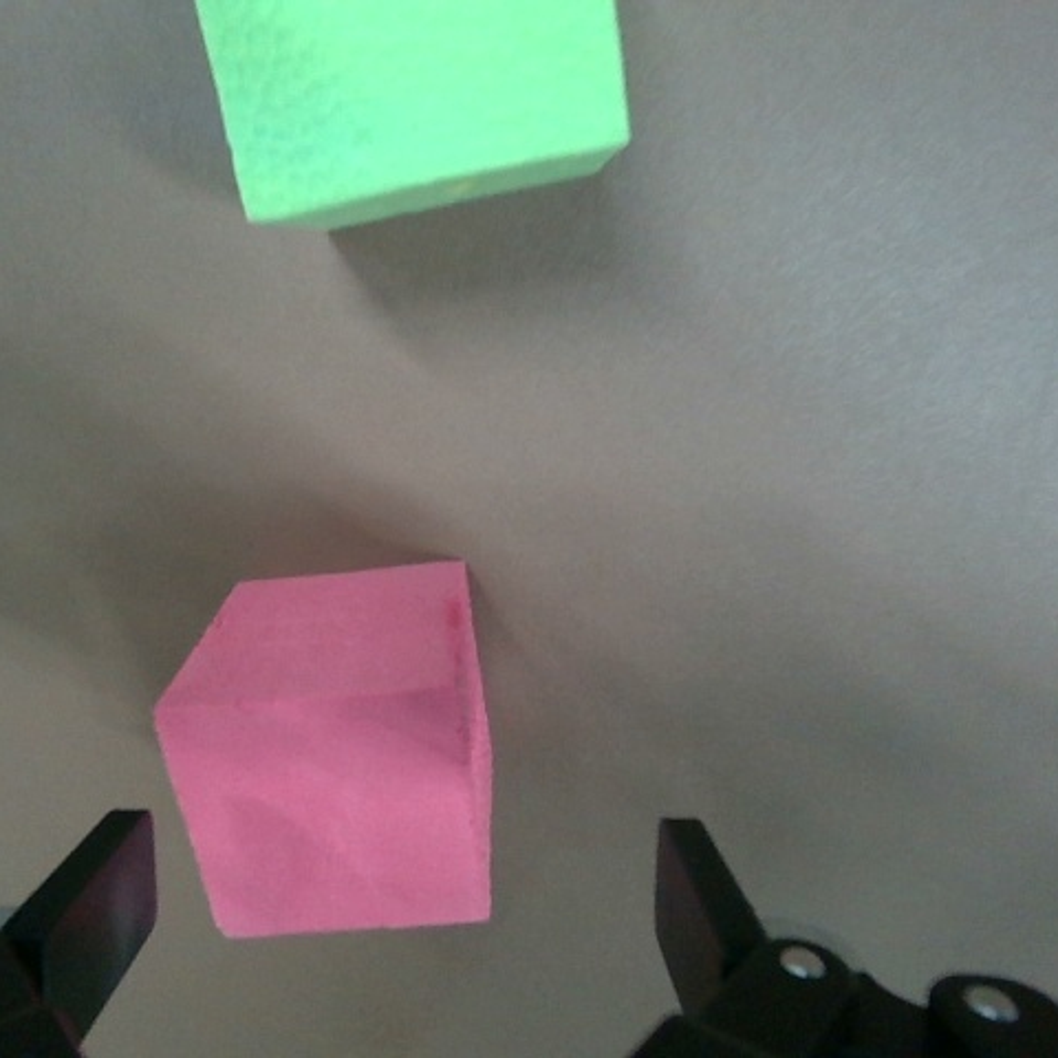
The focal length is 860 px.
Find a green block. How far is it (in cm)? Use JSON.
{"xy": [413, 100], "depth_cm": 12.3}
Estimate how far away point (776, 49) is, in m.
0.171
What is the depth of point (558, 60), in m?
0.120
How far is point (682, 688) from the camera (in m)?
0.225
